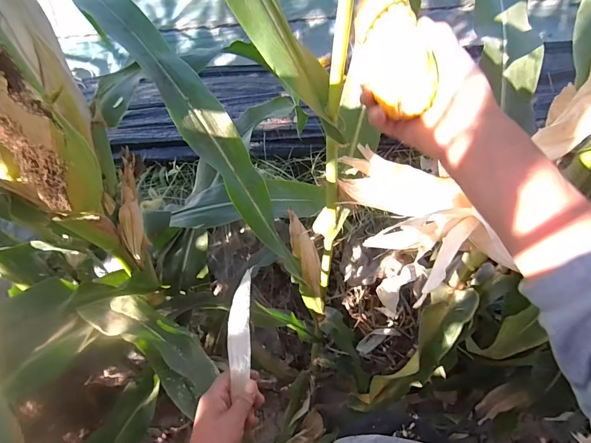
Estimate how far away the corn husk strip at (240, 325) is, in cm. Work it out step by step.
Endpoints: (243, 275), (240, 396)
Real size: about 16.9 cm
Size in the image = sqrt((243 - 240)^2 + (396 - 275)^2) = 121 px
Focal length: about 330 px
Distance from the camera = focal length * real size / size in the image = 330 * 16.9 / 121 = 46.1 cm
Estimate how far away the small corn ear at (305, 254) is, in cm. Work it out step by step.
Endpoints: (292, 210), (316, 313)
Real size: about 21.2 cm
Size in the image = sqrt((316 - 292)^2 + (313 - 210)^2) = 106 px
Distance from the camera = focal length * real size / size in the image = 330 * 21.2 / 106 = 66.0 cm
